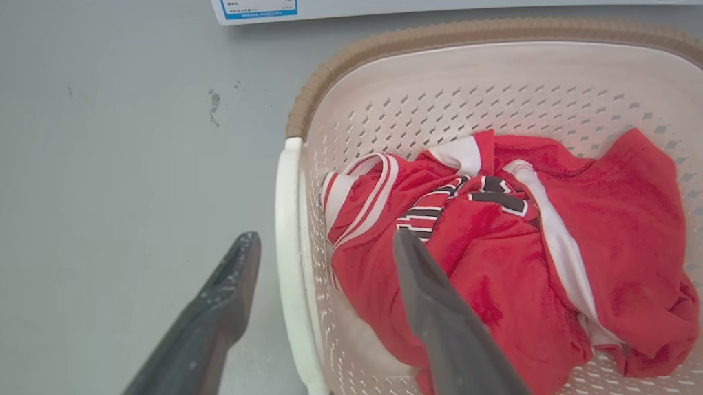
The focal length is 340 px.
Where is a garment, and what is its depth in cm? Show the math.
Location: (516, 257)
Endpoints: (345, 295), (685, 237)
Size in the image = √((685 - 345)² + (295 - 237)²) = 345 px
Real size ≈ 25.9 cm
Distance = focal length × real size / size in the image = 340 × 25.9 / 345 = 25.5 cm
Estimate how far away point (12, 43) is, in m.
0.37
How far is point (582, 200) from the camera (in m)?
0.28
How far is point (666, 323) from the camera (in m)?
0.21
